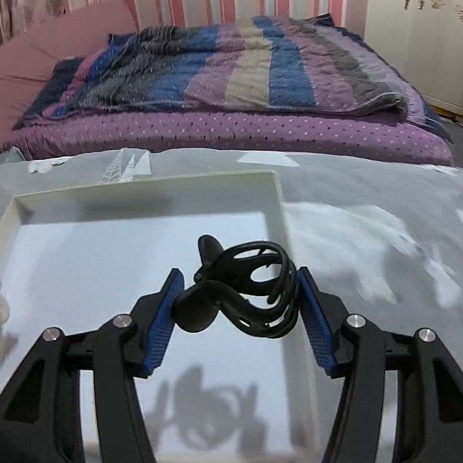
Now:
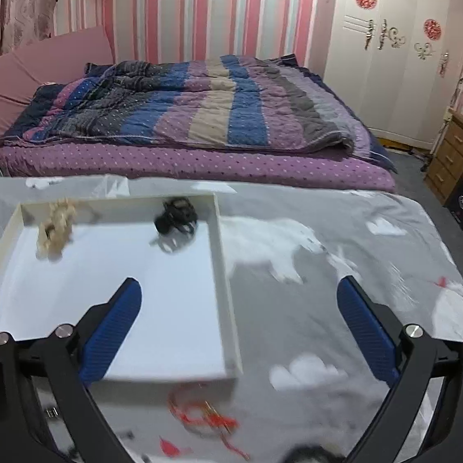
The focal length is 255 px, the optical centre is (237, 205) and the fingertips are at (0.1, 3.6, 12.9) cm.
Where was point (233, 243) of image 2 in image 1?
[303, 242]
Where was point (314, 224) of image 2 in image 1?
[403, 213]
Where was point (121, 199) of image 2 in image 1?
[141, 181]
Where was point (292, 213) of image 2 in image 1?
[373, 196]
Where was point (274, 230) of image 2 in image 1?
[355, 222]
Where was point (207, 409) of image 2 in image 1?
out of view
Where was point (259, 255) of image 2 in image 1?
[339, 261]
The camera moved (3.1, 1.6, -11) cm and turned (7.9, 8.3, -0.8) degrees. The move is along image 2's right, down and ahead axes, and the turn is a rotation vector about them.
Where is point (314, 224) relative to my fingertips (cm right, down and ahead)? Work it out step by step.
In image 1: (403, 213)
Lens distortion: too large to triangulate
Depth by eye ≈ 36.4 cm
Right of the camera ≈ 11.5 cm
Down from the camera ≈ 2.8 cm
Offset = (right, down, depth) − fingertips = (11.5, 2.8, 36.4) − (0.1, 3.6, 12.9) = (11.4, -0.8, 23.5) cm
Between the fingers? no
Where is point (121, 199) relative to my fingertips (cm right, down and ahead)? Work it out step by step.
In image 1: (141, 181)
Lens distortion: too large to triangulate
Depth by eye ≈ 33.2 cm
Right of the camera ≈ -16.3 cm
Down from the camera ≈ -0.9 cm
Offset = (right, down, depth) − fingertips = (-16.3, -0.9, 33.2) − (0.1, 3.6, 12.9) = (-16.4, -4.5, 20.3) cm
Between the fingers? no
